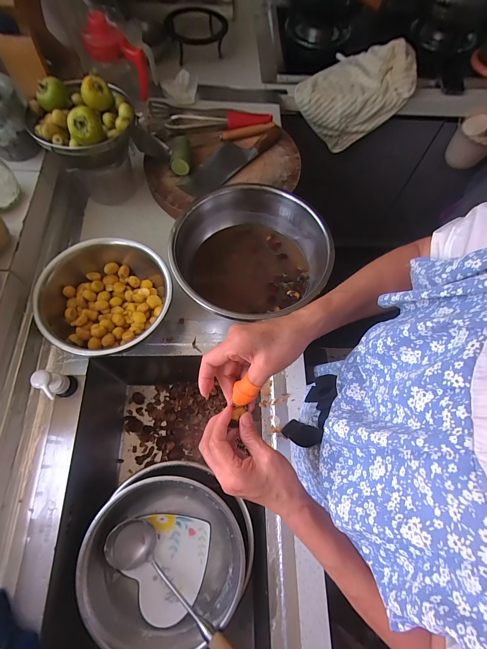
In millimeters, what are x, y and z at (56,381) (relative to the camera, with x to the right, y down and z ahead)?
(-340, 108, 514)

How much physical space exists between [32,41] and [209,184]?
16.66 inches

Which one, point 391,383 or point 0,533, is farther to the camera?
point 0,533

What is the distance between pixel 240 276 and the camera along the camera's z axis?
2.053 feet

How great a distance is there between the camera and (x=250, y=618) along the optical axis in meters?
0.535

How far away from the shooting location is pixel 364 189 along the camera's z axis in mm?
1298

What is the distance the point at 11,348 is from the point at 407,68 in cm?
127.3

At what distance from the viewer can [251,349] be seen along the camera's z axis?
0.940 feet

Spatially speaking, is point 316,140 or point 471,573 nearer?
point 471,573

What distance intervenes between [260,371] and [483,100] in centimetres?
128.6

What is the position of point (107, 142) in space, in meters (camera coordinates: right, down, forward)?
(-0.262, -0.343, 0.596)

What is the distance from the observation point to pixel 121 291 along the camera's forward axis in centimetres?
60.8

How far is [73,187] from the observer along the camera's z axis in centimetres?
70.6

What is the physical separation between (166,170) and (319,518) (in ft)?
2.588

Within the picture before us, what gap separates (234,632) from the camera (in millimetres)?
520

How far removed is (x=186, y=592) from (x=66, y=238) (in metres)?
0.799

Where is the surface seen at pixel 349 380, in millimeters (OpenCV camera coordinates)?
(124, 69, 329)

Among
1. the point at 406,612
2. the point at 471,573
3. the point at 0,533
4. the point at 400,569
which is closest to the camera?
the point at 471,573

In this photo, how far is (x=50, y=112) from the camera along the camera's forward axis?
0.611 meters

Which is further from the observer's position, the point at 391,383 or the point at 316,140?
the point at 316,140

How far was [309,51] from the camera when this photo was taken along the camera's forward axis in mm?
1058

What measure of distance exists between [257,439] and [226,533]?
1.201ft

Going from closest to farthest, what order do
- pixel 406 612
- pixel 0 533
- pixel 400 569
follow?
pixel 406 612 < pixel 400 569 < pixel 0 533
